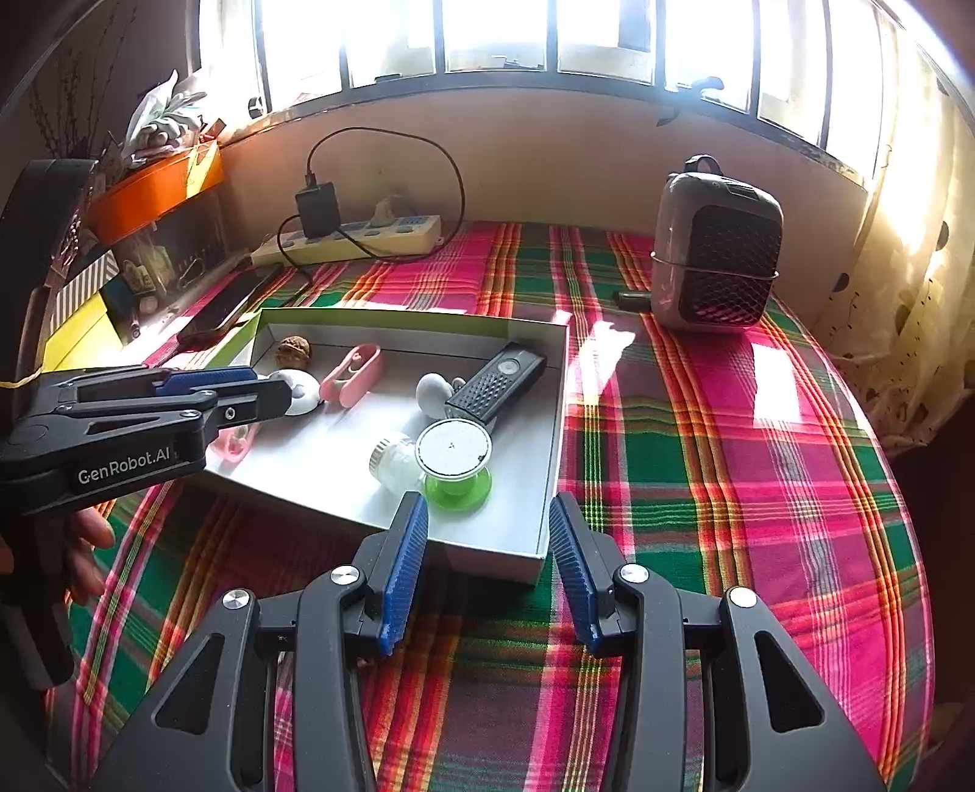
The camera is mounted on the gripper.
Input: Which should you avoid if you want the smaller object, the white lid near x=455, y=446 or the small heater near x=719, y=229?
Output: the small heater
Input: With the least rotation, the arm should get the shallow green-rimmed box near x=309, y=460 off the edge of the image. Should the camera yaw left or right?
Output: right
Input: If we keep only the pixel columns to the right of the small heater near x=719, y=229's center, is the white lid near x=455, y=446's center kept?
Output: no
Input: Considering only the power strip near x=411, y=234 and the remote near x=516, y=367, is the power strip near x=411, y=234 in the background or the foreground?
Output: the background
Input: If the white lid near x=455, y=446 tows the small heater near x=719, y=229 behind it, which way is the pair heading in the image, right or left?
Output: left
